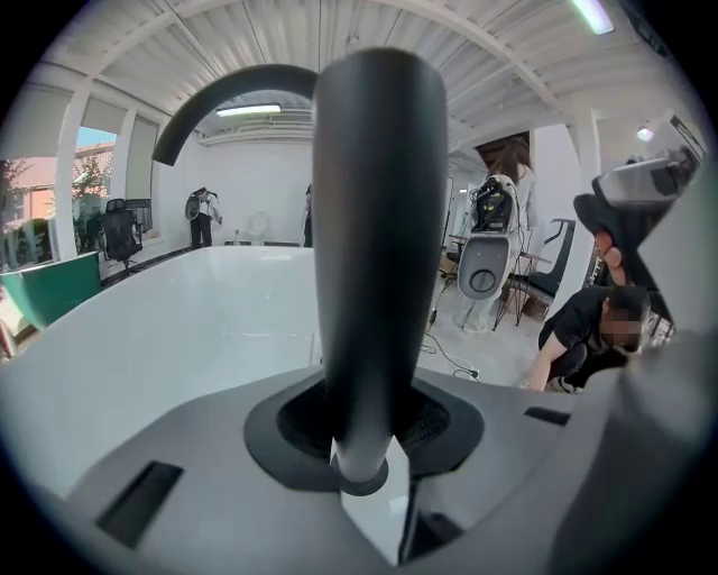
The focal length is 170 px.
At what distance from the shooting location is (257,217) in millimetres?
3105

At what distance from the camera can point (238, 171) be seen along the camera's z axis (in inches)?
114.22

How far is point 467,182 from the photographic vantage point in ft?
12.181

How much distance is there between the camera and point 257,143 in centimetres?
277.3

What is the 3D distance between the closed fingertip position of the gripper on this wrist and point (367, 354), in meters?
0.063

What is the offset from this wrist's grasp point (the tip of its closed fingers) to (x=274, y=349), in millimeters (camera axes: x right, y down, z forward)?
(-449, 297, 679)

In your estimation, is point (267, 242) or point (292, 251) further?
point (267, 242)

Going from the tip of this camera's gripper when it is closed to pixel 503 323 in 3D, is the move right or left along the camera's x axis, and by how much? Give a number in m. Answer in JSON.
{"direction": "right", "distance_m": 1.471}

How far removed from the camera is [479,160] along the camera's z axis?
2901mm

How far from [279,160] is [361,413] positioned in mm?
4434

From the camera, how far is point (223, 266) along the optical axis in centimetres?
74.7

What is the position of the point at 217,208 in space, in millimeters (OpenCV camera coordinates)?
(-3196, -1658, 2962)

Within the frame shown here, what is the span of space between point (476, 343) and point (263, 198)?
4456mm

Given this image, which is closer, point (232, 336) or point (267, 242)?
point (232, 336)

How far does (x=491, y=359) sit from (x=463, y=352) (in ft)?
0.722

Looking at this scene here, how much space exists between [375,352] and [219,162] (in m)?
4.940

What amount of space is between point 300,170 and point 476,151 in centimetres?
379.6

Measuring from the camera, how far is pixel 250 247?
79.2 cm

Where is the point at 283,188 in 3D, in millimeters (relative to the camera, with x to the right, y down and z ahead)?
(-1700, -2096, 3311)

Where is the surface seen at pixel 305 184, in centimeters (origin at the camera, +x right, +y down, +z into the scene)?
(-120.3, -217.5, 338.8)

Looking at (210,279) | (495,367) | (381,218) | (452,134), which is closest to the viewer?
(381,218)

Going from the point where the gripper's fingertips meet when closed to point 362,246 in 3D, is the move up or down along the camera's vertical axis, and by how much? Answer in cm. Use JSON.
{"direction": "up", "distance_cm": 6.3}

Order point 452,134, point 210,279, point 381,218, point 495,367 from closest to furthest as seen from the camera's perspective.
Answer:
point 381,218
point 210,279
point 495,367
point 452,134

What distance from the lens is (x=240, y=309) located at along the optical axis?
0.791 m

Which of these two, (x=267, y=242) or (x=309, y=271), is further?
(x=267, y=242)

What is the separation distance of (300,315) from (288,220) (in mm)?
3429

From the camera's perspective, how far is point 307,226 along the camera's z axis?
9.517 ft
